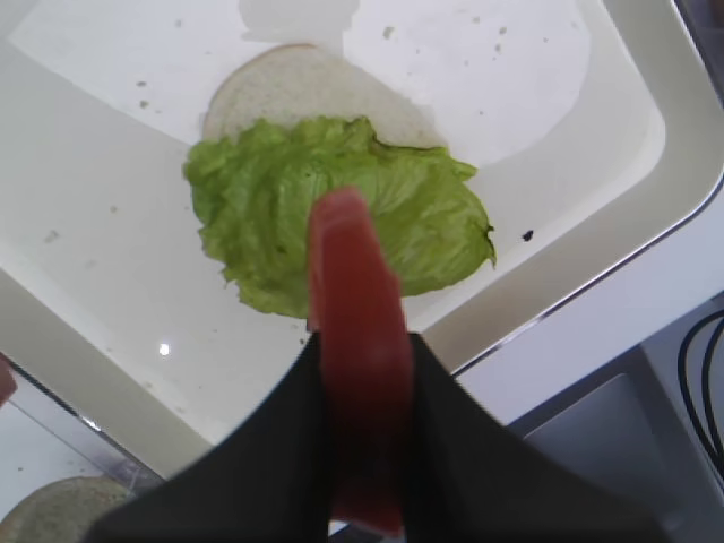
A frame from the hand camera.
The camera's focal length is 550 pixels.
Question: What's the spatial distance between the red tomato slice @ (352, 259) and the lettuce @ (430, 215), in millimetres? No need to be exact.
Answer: 83 mm

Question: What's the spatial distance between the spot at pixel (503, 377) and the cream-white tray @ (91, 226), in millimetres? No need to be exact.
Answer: 184 mm

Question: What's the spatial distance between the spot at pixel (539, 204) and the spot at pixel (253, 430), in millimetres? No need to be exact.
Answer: 170 mm

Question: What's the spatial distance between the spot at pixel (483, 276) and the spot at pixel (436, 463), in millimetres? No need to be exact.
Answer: 166 mm

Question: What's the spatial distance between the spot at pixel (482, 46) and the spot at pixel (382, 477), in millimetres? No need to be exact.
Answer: 149 mm

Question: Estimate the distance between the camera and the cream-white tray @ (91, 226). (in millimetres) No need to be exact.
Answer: 208 mm

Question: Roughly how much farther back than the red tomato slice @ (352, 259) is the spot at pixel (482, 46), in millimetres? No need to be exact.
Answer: 90 mm

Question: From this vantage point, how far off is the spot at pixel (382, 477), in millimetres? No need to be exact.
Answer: 103 mm

